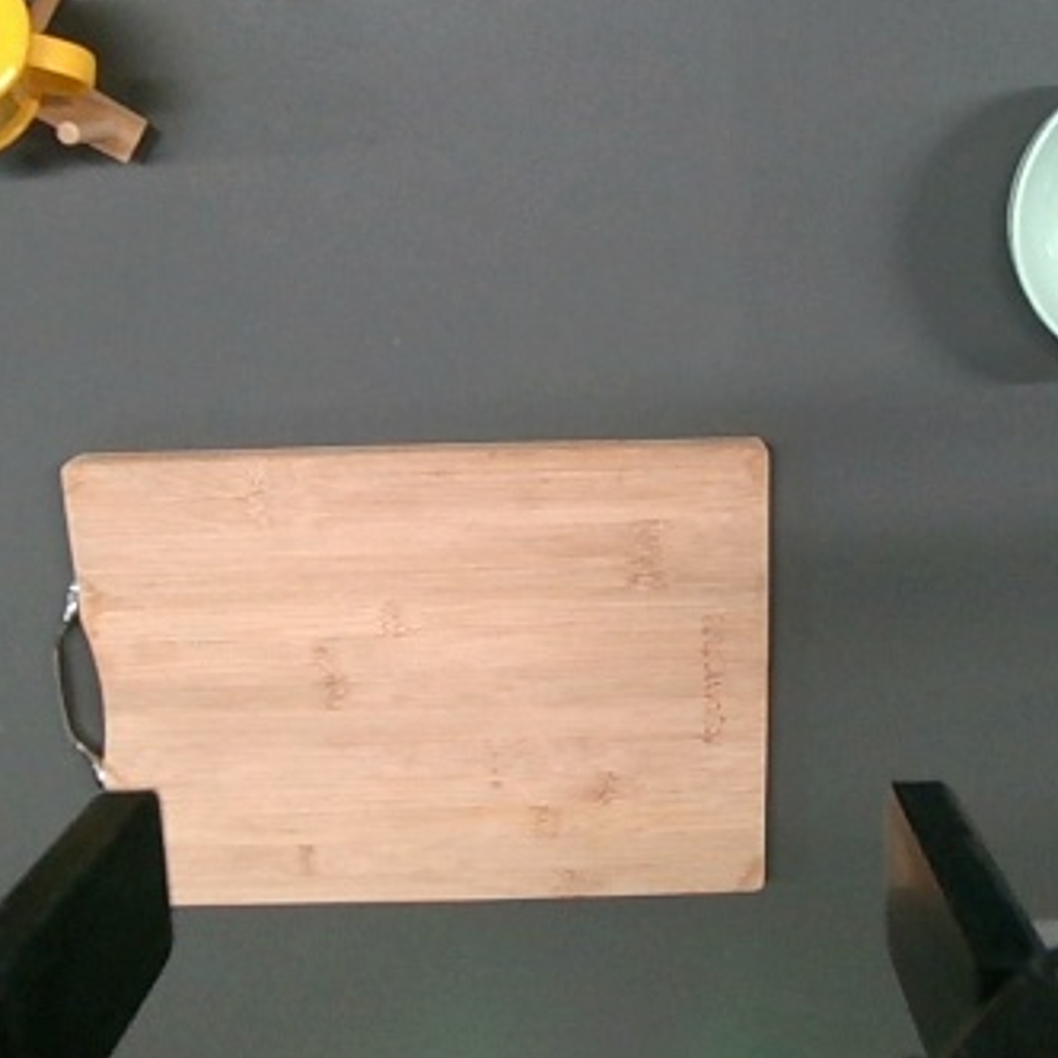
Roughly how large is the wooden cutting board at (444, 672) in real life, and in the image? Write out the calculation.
Physical size ≈ 32.5 cm
Endpoints: (101, 680), (767, 665)
Size in the image = sqrt((767 - 101)^2 + (680 - 665)^2) = 666 px
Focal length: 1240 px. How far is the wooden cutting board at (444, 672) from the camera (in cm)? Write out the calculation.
Depth = focal length * physical size / size in the image = 1240 * 32.5 / 666 = 60.5 cm
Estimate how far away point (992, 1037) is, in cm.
9.8
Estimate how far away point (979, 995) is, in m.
0.114
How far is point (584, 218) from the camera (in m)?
0.562
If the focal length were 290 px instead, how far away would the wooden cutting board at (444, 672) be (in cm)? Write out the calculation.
Depth = focal length * physical size / size in the image = 290 * 32.5 / 666 = 14.2 cm
